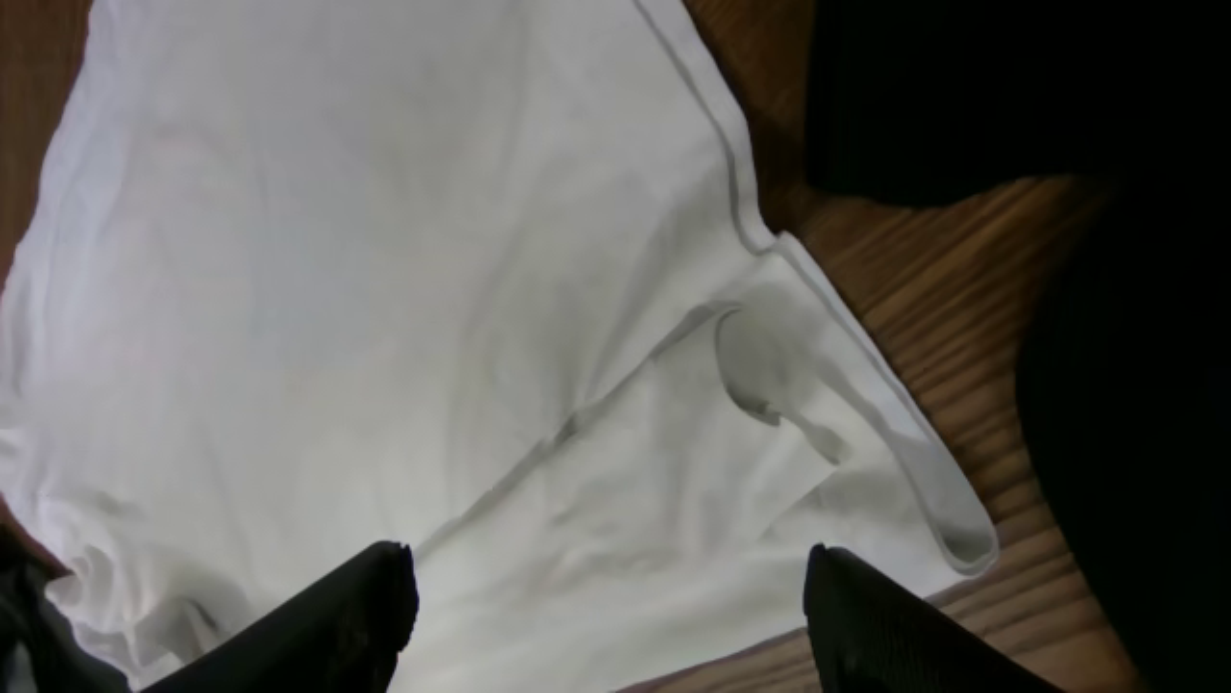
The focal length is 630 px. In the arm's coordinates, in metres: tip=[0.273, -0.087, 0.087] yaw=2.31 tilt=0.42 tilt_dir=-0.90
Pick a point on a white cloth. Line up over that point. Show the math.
White cloth: at (416, 310)
Going straight down, the gripper lands at: (754, 343)
Offset right in the image: about -0.125 m
Offset up in the image: about -0.009 m (measured parallel to the ground, though from here the point appears above the landing spot)
Image right, in the arm's axes = (cos(yaw), sin(yaw)) = (cos(2.31), sin(2.31)) = (-0.674, 0.739)
Image up, in the arm's axes = (-sin(yaw), cos(yaw)) = (-0.739, -0.674)
Move = offset right * image right + offset up * image up = -0.125 * (-0.674, 0.739) + (-0.009) * (-0.739, -0.674) = (0.091, -0.086) m
New position = tip + move = (0.273, -0.087) + (0.091, -0.086) = (0.364, -0.173) m
Distance to move = sqrt(0.091^2 + (-0.086)^2) = 0.125 m
Lined up before the move (within 0.02 m)? 0.125 >= 0.02, so no
